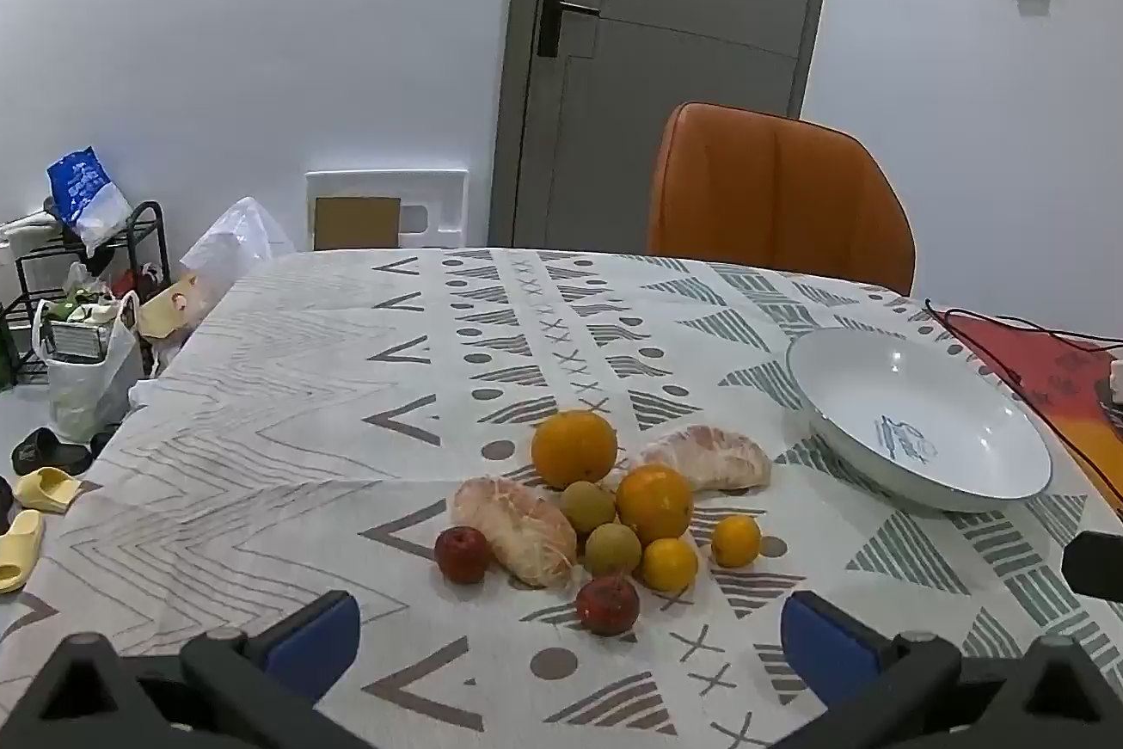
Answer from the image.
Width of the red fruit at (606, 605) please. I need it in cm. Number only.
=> 2.5
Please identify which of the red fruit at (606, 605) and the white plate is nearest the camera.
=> red fruit
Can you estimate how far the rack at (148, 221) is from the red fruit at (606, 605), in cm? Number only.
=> 190.0
